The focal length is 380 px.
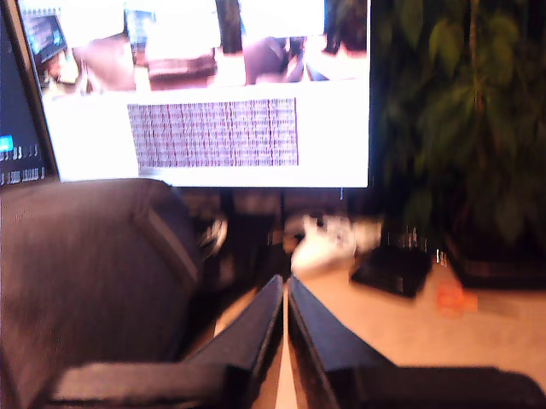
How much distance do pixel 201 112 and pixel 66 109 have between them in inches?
9.24

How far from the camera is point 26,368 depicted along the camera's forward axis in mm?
270

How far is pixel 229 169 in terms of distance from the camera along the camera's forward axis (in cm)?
61.0

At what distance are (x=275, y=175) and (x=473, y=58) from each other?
303 millimetres

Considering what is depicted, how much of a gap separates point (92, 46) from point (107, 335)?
0.45 m

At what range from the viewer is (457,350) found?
40.5cm

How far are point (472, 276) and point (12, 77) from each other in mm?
749

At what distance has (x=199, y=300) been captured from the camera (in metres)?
0.51

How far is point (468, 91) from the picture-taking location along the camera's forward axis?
1.570 ft

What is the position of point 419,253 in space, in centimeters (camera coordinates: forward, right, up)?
(54.3, 19.7, -6.6)

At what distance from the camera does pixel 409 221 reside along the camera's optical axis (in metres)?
0.58

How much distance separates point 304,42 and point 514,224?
1.175ft

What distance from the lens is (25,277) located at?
0.30 meters

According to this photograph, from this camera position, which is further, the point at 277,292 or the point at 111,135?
the point at 111,135

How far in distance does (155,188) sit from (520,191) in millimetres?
451

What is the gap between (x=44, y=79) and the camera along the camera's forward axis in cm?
62.2

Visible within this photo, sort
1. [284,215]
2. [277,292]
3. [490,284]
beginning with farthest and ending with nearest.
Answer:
[284,215], [490,284], [277,292]

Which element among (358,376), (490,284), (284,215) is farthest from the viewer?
(284,215)

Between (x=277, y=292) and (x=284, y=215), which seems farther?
(x=284, y=215)

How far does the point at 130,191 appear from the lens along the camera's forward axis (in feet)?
1.50

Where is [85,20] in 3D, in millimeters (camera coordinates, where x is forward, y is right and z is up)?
(570, -284, 275)

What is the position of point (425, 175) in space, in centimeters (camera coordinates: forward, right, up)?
(55.8, 21.1, 4.4)
